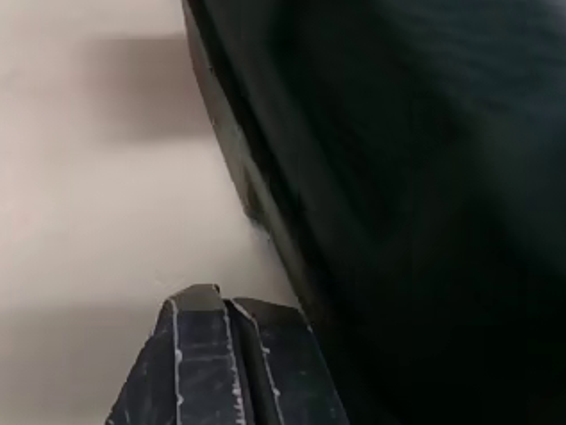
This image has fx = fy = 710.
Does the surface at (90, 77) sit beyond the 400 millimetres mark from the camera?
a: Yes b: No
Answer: b: No
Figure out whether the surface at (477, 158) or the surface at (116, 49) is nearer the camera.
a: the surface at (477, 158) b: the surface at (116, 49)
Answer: a: the surface at (477, 158)
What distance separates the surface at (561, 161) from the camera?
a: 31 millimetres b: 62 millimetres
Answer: b: 62 millimetres
